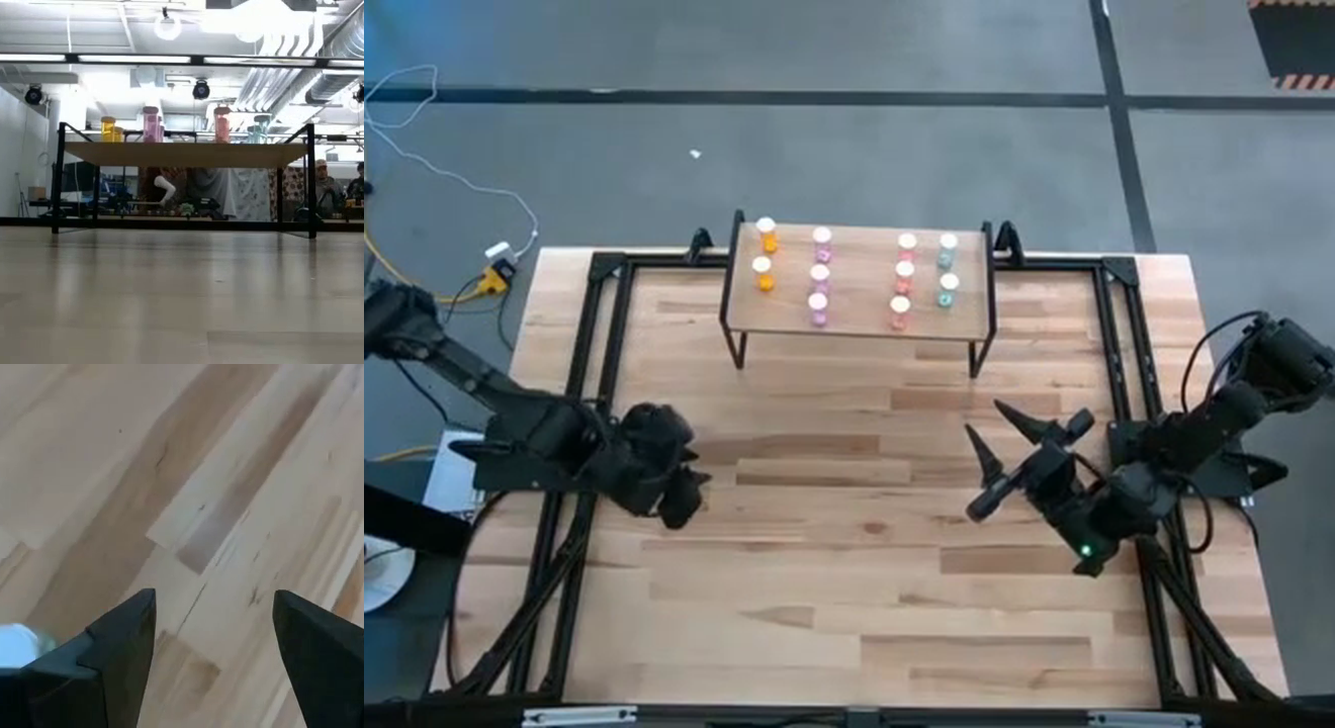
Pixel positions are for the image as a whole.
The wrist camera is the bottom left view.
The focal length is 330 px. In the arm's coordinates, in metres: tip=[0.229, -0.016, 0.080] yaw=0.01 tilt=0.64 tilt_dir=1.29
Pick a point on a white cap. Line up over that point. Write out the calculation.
White cap: at (7, 645)
Going straight down, the gripper lands at: (176, 618)
Offset right in the picture ≈ -0.074 m
Offset up in the picture ≈ -0.014 m
Picture right, in the arm's axes = (cos(yaw), sin(yaw)) = (cos(0.01), sin(0.01)) = (1.000, 0.010)
Picture up, in the arm's axes = (-sin(yaw), cos(yaw)) = (-0.010, 1.000)
Move = offset right × picture right + offset up × picture up = -0.074 × (1.000, 0.010) + (-0.014) × (-0.010, 1.000) = (-0.074, -0.015) m
Target = tip + move = (0.229, -0.016) + (-0.074, -0.015) = (0.155, -0.031) m
Distance to move = √((-0.074)² + (-0.015)²) = 0.076 m
Lined up before moving (within 0.02 m)? 0.076 ≥ 0.02, so no
